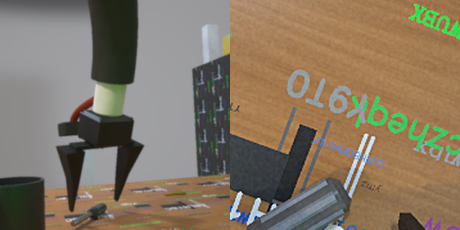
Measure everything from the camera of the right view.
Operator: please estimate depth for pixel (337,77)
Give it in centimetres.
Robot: about 13.0 cm
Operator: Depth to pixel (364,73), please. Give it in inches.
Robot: about 5.2 in
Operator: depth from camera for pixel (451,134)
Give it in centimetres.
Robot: about 14.4 cm
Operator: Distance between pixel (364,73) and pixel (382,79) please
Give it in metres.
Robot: about 0.008 m
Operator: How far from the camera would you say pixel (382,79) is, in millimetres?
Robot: about 135 mm
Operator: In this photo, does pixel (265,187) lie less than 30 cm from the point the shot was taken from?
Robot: yes
